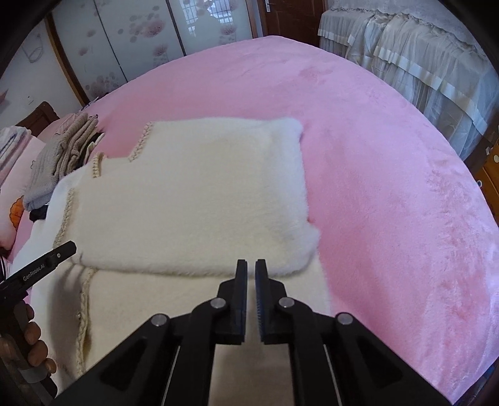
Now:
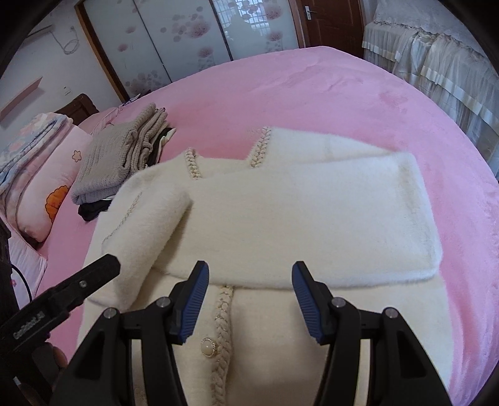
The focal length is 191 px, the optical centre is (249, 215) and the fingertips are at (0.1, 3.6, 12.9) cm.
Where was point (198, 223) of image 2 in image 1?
[86, 216]
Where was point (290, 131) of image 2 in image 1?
[171, 122]
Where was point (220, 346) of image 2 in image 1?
[81, 316]
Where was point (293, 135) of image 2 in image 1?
[171, 125]
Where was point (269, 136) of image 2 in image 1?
[150, 131]
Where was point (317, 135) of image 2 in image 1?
[194, 120]
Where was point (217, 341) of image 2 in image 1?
[80, 311]
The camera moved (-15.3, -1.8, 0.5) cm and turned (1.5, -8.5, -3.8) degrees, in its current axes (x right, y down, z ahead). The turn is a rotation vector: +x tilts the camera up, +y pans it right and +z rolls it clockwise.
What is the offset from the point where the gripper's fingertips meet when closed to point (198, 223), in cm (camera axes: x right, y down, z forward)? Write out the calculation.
Same point in image 1: (86, 216)
Lens distortion: too large to triangulate
Depth by eye ~ 25.0 cm
Right of the camera = (x - centre x) * depth / focal length = (198 - 249) * 25.0 / 191 = -6.7 cm
Down from the camera = (y - centre y) * depth / focal length = (223 - 215) * 25.0 / 191 = 1.0 cm
From the fingertips = (right, down, depth) - fingertips = (-6.7, 1.0, 25.0) - (0.1, 3.6, 12.9) = (-6.8, -2.6, 12.1) cm
Is that point where the fingertips would close? no
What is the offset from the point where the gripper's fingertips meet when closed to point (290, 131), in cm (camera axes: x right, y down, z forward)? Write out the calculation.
Same point in image 1: (171, 122)
Lens distortion: too large to triangulate
Depth by eye ~ 30.1 cm
Right of the camera ~ 7.0 cm
Down from the camera ~ -14.4 cm
From the fingertips = (right, down, depth) - fingertips = (7.0, -14.4, 30.1) - (0.1, 3.6, 12.9) = (6.9, -18.0, 17.2) cm
Is that point where the fingertips would close? no
